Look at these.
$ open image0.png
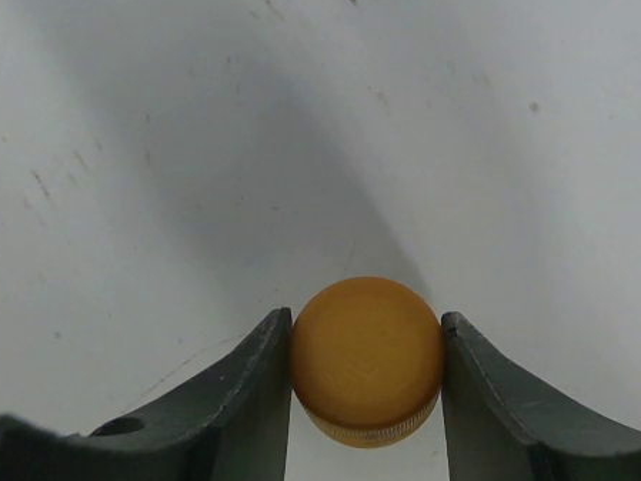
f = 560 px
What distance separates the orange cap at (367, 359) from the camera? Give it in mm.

125 mm

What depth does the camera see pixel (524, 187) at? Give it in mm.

156 mm

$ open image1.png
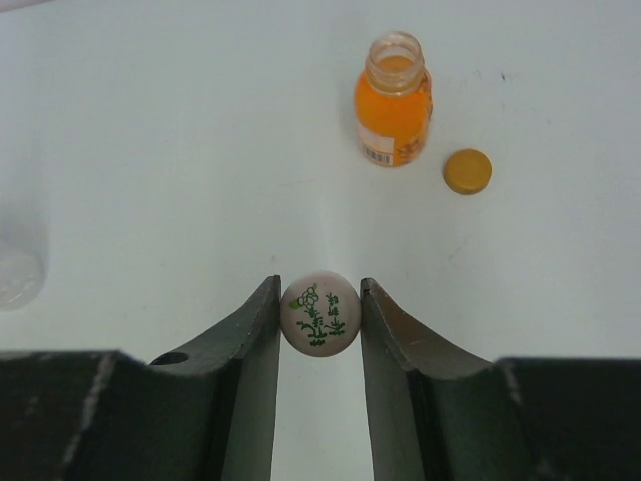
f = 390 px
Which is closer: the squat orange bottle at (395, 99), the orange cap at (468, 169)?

The squat orange bottle

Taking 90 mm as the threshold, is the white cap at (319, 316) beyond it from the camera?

Yes

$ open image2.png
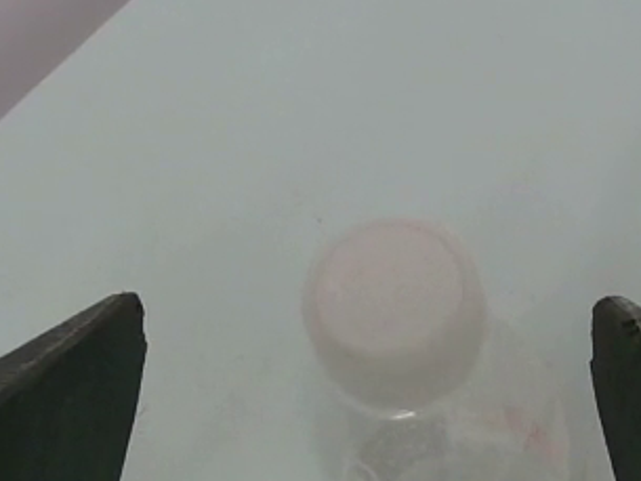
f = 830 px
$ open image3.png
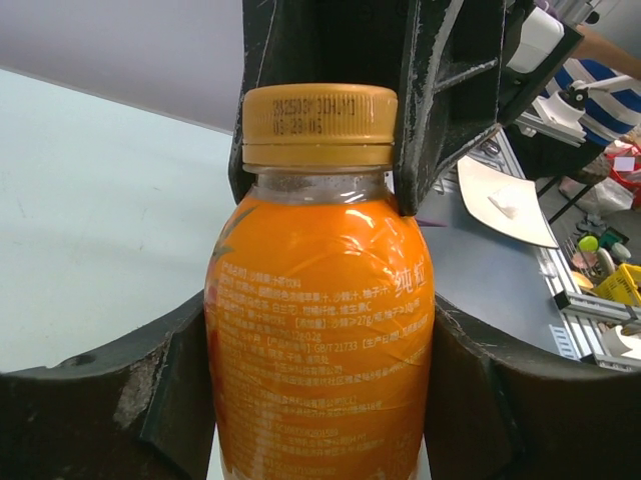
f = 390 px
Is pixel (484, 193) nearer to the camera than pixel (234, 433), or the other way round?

Pixel (234, 433)

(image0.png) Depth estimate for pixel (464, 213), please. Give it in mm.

159 mm

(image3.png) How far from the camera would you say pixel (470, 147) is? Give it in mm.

137 mm

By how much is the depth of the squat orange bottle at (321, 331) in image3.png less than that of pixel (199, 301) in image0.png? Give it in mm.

87 mm

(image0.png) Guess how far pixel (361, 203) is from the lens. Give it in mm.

162 mm

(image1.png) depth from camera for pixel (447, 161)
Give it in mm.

345 mm

